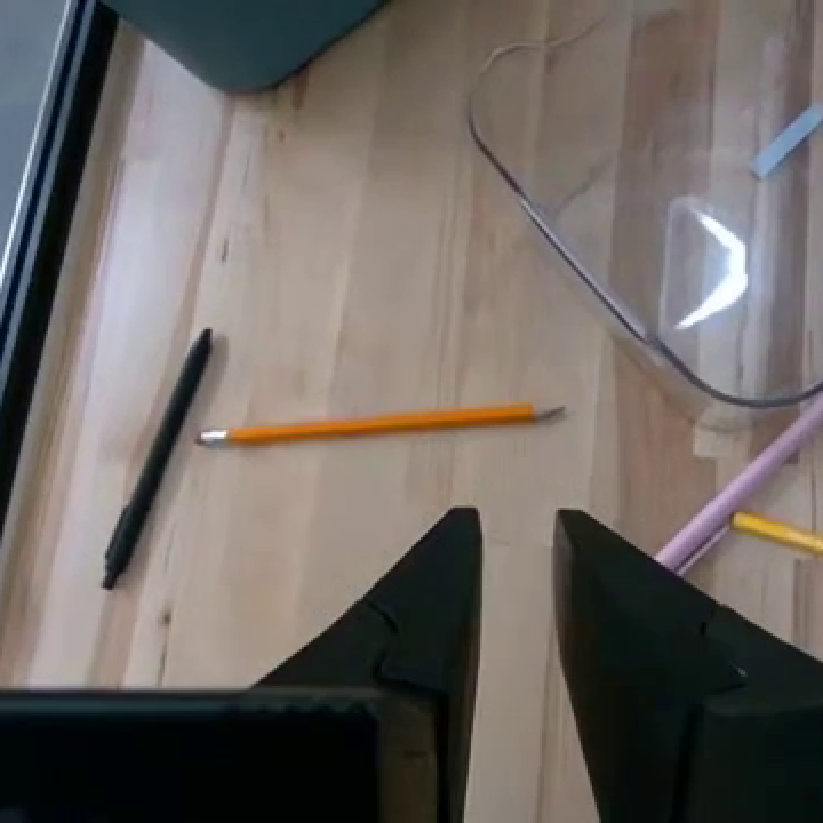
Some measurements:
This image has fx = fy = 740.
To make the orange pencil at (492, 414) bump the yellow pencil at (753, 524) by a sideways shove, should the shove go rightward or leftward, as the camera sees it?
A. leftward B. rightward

B.

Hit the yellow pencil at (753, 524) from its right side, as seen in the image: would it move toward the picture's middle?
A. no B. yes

B.

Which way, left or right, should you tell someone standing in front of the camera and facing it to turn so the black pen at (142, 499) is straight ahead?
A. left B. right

B.

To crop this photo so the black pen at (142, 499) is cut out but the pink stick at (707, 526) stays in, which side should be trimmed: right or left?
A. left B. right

A.

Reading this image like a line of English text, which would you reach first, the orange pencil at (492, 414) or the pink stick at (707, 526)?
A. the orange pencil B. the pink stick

A.

